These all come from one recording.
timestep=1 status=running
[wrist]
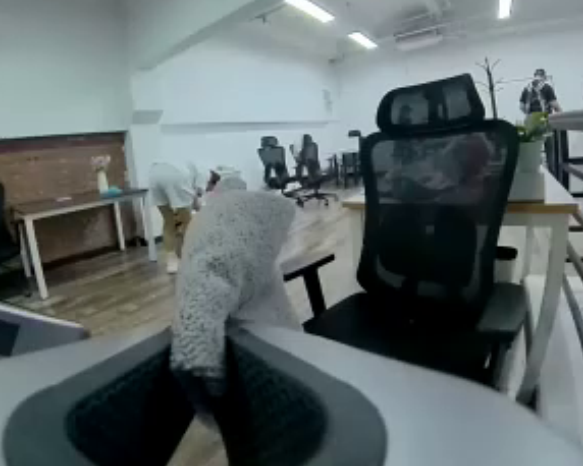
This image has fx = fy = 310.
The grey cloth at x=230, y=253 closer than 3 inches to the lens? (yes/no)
no

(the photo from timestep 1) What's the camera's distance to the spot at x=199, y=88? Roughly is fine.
146 inches

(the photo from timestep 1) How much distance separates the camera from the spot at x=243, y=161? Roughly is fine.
186 inches

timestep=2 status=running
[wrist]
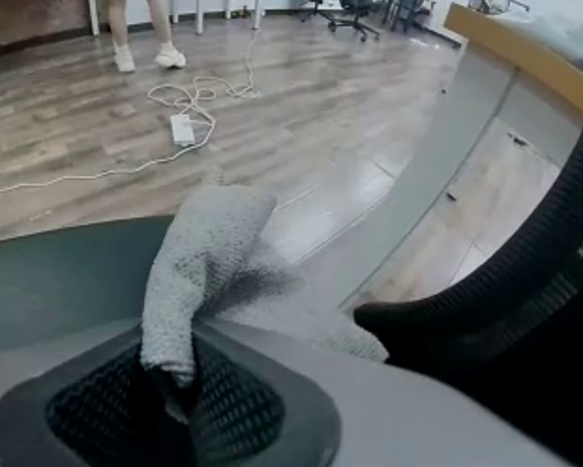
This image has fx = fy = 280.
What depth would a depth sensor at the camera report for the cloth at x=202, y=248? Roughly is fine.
4 inches

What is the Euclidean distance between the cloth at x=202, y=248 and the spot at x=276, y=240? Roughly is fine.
33 inches

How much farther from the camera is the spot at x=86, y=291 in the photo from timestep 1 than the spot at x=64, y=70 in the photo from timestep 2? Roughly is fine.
35 inches

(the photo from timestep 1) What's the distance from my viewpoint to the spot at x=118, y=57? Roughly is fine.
107 inches

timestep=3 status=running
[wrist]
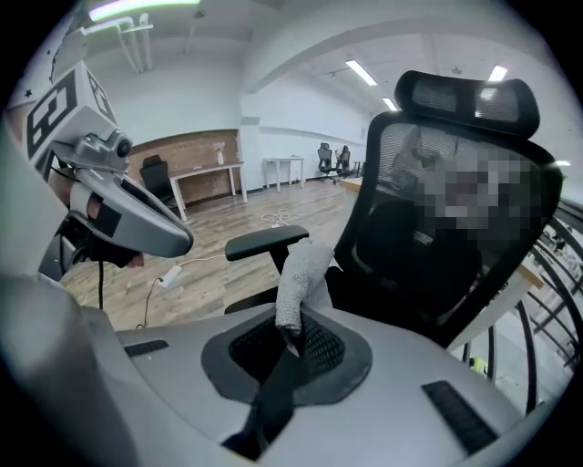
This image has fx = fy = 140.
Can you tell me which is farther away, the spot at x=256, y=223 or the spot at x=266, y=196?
the spot at x=266, y=196

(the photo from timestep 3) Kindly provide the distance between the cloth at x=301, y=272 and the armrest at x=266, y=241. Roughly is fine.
10 inches

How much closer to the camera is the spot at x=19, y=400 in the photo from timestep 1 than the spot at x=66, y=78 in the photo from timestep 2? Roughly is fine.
46 inches

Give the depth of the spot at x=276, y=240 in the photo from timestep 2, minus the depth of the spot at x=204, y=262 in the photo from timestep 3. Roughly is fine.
-8 inches

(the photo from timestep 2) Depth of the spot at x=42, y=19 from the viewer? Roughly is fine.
51 inches

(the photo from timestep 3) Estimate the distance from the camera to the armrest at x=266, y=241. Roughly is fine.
14 inches

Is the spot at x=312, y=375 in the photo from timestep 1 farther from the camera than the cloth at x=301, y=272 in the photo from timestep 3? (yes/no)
no

